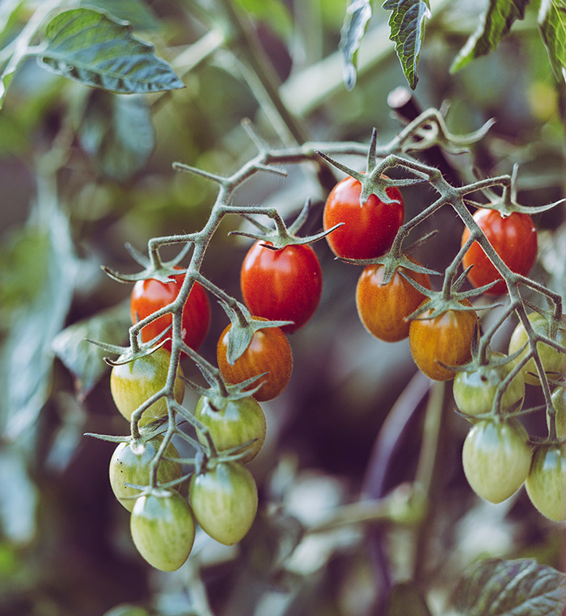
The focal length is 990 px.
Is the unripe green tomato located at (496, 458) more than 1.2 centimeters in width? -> yes
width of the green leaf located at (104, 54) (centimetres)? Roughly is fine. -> I'd say 3 centimeters.
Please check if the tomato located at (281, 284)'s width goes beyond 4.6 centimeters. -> no
